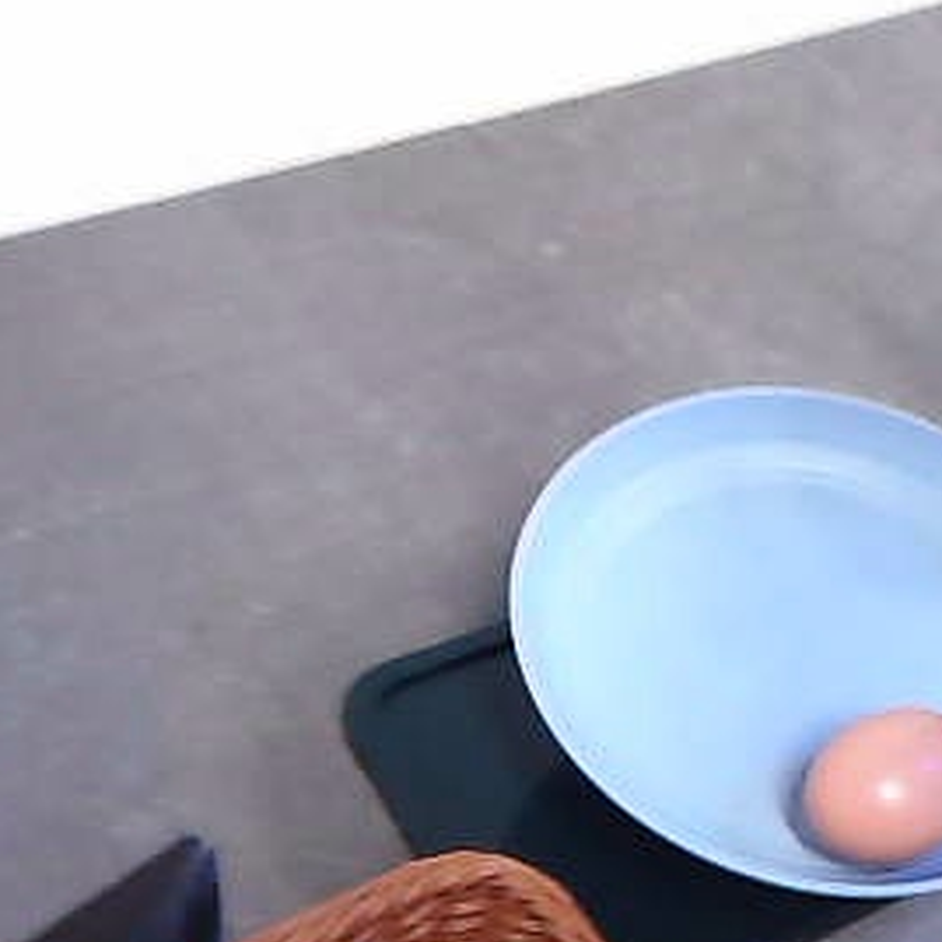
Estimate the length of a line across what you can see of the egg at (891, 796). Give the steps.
Real size ~ 5.0 cm
Endpoints: (891, 712), (891, 866)
Apparent size = 866 - 712 = 154 px
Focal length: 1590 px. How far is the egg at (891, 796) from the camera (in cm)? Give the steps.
Distance from the camera = focal length * real size / apparent size = 1590 * 5.0 / 154 = 51.6 cm
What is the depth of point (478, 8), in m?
0.873
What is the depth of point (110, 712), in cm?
57.6
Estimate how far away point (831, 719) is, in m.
0.570
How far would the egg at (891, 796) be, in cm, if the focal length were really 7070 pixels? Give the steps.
Distance from the camera = focal length * real size / apparent size = 7070 * 5.0 / 154 = 229.5 cm
